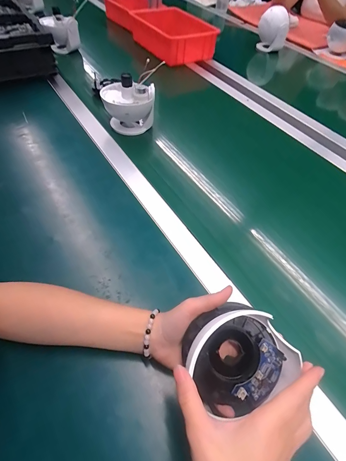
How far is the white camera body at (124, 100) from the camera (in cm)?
60.8
